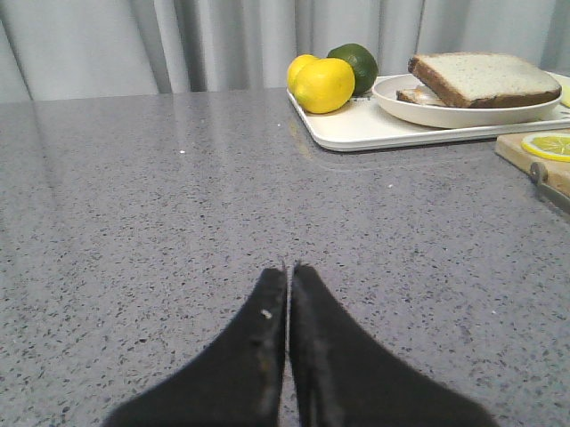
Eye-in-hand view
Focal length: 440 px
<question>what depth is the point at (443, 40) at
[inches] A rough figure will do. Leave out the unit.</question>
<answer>28</answer>
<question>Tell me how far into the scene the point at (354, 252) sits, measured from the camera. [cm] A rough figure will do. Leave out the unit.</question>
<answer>26</answer>
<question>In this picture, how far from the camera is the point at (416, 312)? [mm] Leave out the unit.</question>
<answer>212</answer>
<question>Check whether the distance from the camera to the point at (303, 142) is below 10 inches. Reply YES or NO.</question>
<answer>NO</answer>
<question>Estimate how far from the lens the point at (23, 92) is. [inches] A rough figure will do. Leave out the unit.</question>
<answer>26</answer>
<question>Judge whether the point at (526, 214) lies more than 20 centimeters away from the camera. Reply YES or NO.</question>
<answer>YES</answer>
